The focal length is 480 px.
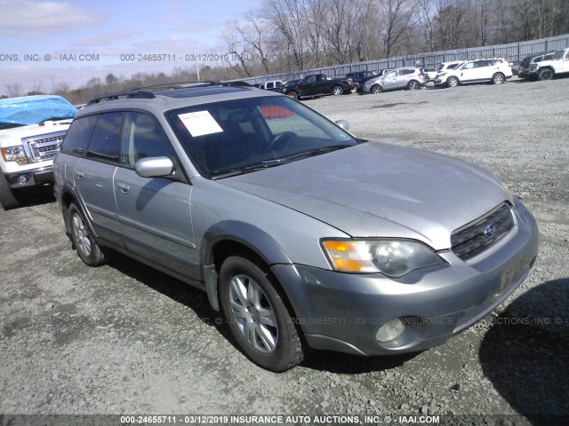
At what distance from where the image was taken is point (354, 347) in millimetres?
2564

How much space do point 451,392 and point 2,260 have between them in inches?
222

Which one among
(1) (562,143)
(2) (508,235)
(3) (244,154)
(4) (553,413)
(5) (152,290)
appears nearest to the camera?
(4) (553,413)

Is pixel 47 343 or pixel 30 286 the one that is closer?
pixel 47 343

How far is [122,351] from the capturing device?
351 centimetres

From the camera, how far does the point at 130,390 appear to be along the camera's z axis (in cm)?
304

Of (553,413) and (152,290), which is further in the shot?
(152,290)

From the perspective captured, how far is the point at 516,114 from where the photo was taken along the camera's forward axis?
1357cm

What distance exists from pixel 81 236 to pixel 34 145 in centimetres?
403

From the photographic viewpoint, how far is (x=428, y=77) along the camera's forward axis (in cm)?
3356

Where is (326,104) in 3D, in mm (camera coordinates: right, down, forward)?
(2530, -6524, 28516)

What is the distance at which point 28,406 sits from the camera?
119 inches

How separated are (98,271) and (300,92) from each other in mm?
32746

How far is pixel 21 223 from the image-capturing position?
7793 mm

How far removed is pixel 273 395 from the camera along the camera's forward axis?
285 cm

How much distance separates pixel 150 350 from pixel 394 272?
1.97 metres

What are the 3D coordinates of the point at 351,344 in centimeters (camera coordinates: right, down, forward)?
(36, 71, 256)

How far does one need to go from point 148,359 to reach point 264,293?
1125mm

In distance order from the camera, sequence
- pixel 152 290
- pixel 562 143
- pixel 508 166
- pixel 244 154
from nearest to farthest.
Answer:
pixel 244 154, pixel 152 290, pixel 508 166, pixel 562 143

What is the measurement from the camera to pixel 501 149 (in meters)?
8.70

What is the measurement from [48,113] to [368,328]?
31.3 ft

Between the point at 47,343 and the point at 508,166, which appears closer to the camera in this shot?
the point at 47,343

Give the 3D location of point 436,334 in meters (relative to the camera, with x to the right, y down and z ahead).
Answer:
(0.81, 0.64, 2.52)
